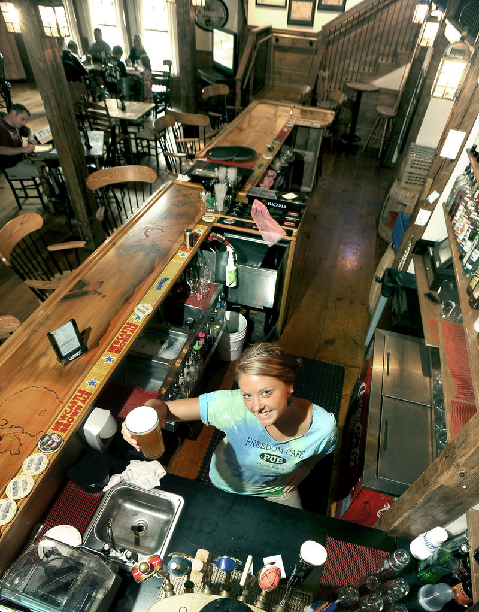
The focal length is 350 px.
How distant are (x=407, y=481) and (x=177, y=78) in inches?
482

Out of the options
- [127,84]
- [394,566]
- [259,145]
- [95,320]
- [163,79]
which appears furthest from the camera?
[163,79]

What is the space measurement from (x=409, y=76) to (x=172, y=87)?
7.22 metres

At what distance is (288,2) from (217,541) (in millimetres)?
11036

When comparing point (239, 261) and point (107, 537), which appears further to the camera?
point (239, 261)

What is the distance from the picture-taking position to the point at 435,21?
5031mm

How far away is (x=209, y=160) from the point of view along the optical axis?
4012 millimetres

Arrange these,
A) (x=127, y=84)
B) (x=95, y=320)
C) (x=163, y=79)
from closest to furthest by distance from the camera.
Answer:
(x=95, y=320)
(x=127, y=84)
(x=163, y=79)

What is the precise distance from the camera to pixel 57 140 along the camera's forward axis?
397cm

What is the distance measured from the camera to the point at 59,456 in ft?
5.38

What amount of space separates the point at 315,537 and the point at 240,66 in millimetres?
8807

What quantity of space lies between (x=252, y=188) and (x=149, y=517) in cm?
289

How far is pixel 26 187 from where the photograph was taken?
5664mm

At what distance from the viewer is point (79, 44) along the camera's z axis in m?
11.8

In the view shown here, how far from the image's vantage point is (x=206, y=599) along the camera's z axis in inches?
50.3

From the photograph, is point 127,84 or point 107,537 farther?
point 127,84

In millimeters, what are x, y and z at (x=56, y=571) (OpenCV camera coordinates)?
(-651, 945, 1253)

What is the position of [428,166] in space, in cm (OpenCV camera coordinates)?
(253, -187, 471)

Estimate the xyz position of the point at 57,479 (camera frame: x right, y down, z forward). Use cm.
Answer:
(-87, 83, 167)

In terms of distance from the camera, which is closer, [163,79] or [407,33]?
[407,33]

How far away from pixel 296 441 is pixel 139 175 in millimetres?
3158

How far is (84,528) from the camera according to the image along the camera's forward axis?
1535 millimetres

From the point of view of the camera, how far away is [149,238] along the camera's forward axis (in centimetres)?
304
